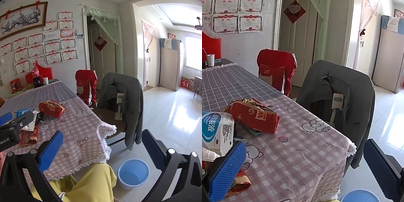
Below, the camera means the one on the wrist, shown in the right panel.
Query: Let me know the depth of the checked worktop at pixel x=294, y=159. Measure in millimetres.
Result: 297 millimeters.
Query: i need the depth for the blue-and-white box at pixel x=208, y=131
Measure in millimetres.
Result: 254 millimeters.
Query: Please tell me the depth of the small white dropper bottle at pixel x=203, y=152 as seen from the camera. Measure in millimetres.
Result: 222 millimeters.
